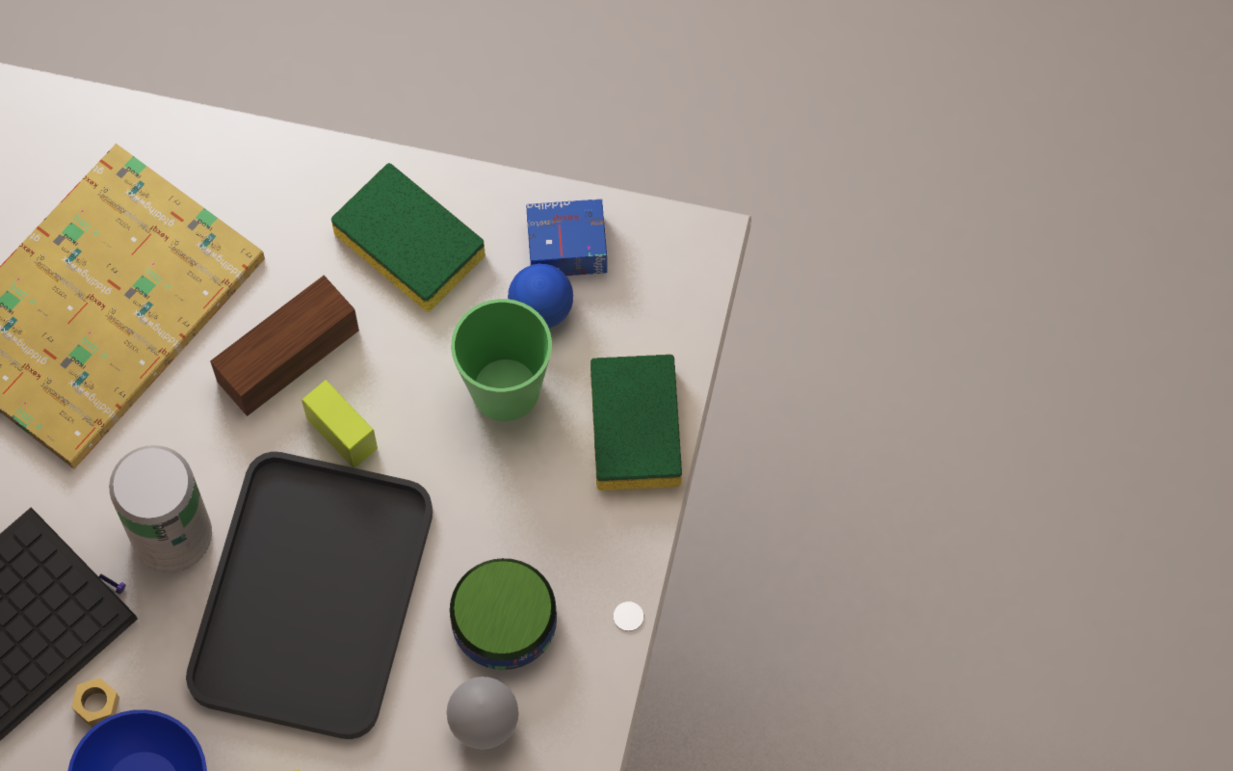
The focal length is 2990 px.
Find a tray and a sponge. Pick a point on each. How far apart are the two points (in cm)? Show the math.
Tray: pixel (310, 595), depth ≈ 241.7 cm
Sponge: pixel (636, 422), depth ≈ 244.6 cm
Offset in the image plane ≈ 29.8 cm
Depth offset = 244.6 − 241.7 = 2.9 cm
Distance = √(offset in the image plane² + depth offset²) = √(29.8² + 2.9²) = 29.9 cm
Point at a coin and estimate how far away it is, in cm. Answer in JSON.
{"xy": [628, 616], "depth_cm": 241.1}
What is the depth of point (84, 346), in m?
2.487
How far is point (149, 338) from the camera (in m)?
2.489
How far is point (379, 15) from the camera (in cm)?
333.5
